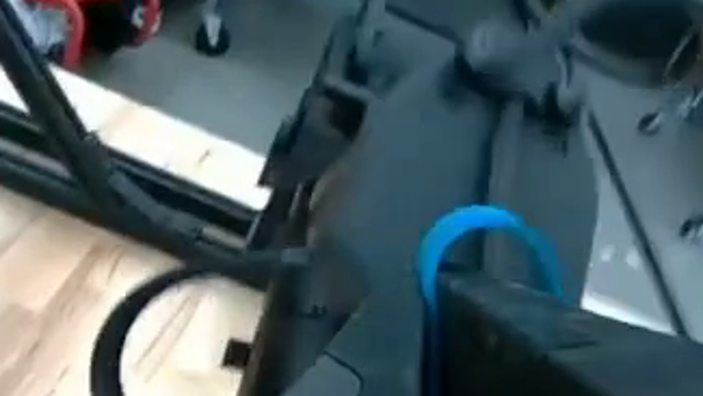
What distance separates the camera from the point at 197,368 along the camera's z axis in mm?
459

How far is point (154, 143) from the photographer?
0.630 m

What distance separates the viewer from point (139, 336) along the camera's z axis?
18.12 inches

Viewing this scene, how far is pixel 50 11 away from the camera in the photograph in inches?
71.88

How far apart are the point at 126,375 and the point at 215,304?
92mm

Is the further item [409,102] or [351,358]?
[409,102]

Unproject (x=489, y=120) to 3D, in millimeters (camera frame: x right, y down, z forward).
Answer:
(32, -18, 163)

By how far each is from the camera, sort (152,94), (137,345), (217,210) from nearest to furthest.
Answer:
(137,345) < (217,210) < (152,94)

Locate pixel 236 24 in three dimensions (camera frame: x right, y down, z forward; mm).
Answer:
(-468, -709, 2840)

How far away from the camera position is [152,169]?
1.879 ft

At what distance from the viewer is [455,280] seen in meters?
0.097

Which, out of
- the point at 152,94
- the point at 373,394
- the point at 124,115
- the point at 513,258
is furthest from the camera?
the point at 152,94

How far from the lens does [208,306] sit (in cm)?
50.5

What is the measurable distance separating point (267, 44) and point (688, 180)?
7.204 ft

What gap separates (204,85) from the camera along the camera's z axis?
2337 millimetres

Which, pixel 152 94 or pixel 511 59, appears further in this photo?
pixel 152 94

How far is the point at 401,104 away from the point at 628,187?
3.198 meters

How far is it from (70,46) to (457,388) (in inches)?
79.12

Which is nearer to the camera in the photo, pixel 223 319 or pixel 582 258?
pixel 582 258

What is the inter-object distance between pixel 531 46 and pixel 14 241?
41.9 cm

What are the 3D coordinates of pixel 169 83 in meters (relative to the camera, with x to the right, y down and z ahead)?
(-0.588, -0.372, 2.257)

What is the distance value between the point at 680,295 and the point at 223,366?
2393 mm

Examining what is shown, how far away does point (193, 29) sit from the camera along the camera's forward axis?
8.680 feet
